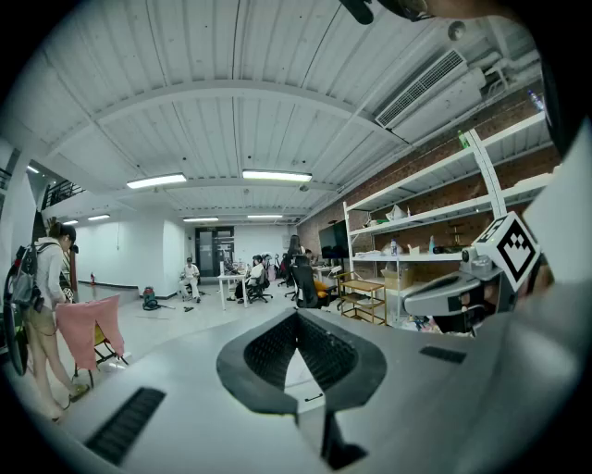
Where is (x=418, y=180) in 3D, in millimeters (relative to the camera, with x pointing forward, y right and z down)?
(1209, 1435, -684)

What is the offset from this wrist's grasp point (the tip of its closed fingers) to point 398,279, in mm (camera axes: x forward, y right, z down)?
(1229, 1184, 382)

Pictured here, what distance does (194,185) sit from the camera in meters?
2.492

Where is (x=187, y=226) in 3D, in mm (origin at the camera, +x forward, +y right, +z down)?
(4888, -4291, -586)

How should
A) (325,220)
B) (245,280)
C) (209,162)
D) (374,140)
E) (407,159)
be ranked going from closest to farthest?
(407,159)
(374,140)
(209,162)
(245,280)
(325,220)

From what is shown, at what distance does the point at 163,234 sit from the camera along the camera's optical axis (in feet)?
10.625

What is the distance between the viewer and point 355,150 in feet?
7.035

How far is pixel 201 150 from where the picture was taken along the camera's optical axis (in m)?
1.799

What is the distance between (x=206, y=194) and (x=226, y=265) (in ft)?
6.704

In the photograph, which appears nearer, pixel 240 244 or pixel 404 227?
pixel 404 227

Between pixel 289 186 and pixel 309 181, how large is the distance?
0.529m

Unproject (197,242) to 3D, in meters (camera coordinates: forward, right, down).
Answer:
(5.479, -4.208, 0.060)

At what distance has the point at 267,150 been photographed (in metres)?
2.083

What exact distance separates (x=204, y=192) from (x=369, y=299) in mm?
4218

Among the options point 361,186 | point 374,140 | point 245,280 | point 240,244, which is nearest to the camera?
point 374,140

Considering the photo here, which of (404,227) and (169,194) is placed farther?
(169,194)

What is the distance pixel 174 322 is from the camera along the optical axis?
188.2 centimetres

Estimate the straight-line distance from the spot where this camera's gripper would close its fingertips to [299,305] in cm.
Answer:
208.8

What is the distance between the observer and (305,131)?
1.731 metres

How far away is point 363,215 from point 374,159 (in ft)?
3.830

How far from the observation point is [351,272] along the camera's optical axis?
217.5 centimetres

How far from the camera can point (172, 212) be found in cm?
373.3

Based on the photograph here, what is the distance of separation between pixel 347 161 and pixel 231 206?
378.5 cm

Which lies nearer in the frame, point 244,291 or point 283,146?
point 283,146

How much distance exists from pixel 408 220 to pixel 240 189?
11.657 ft

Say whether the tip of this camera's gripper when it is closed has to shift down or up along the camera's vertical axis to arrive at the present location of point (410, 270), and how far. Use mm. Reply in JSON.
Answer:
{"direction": "down", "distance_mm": 323}

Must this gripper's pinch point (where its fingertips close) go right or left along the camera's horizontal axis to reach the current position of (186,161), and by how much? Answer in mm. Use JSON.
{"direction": "left", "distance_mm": 1910}
